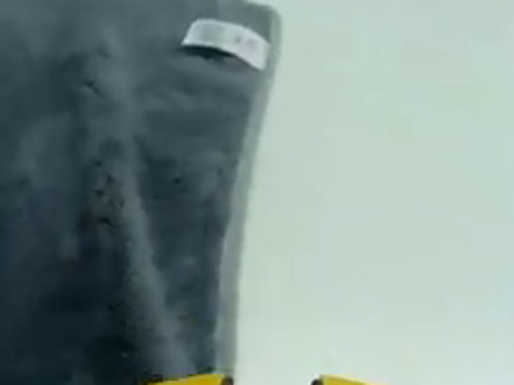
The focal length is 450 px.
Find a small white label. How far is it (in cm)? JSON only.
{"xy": [234, 39], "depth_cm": 28.2}
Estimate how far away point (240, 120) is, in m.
0.232
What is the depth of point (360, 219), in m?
0.205
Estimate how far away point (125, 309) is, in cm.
14.7
